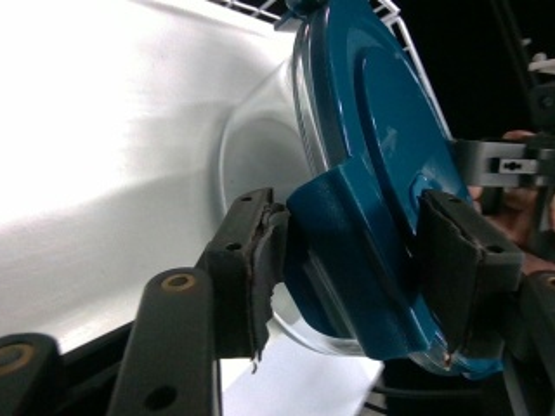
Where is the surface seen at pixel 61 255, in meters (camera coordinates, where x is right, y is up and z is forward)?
(-0.150, -0.034, 0.278)

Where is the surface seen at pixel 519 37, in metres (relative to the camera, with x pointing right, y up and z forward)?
(0.645, 0.457, 0.941)

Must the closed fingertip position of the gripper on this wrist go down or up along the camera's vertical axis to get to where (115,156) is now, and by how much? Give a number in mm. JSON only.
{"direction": "up", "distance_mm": 51}

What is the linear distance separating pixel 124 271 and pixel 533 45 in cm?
113.2

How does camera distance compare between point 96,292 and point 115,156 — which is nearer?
point 96,292

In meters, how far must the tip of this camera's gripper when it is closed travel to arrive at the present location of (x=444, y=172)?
0.092

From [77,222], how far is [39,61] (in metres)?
0.138

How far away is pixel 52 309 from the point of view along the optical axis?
0.264 m

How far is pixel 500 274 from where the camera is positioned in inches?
2.49

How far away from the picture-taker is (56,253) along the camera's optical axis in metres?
0.276

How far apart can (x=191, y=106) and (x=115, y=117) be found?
9.8 cm

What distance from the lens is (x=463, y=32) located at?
1015 mm

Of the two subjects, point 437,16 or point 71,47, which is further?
point 437,16

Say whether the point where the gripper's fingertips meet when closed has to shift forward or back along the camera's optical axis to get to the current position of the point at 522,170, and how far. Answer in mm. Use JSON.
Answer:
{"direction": "forward", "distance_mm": 82}

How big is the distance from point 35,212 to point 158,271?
0.331 ft

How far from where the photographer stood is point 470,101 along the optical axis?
3.471ft

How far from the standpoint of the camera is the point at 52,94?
12.52 inches

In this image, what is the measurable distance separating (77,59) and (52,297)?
0.681 ft

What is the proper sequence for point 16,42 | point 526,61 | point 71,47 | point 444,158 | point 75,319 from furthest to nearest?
1. point 526,61
2. point 71,47
3. point 16,42
4. point 75,319
5. point 444,158

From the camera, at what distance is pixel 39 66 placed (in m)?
0.318

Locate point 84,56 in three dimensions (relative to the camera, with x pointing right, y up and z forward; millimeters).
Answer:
(-171, 136, 352)

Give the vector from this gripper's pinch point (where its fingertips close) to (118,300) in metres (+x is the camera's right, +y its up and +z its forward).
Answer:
(-0.140, -0.063, 0.186)

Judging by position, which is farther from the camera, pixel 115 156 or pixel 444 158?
pixel 115 156

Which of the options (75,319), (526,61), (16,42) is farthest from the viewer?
(526,61)

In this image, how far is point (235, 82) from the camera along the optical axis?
0.507 m

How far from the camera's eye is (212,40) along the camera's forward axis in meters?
0.499

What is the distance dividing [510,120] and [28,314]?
1161 mm
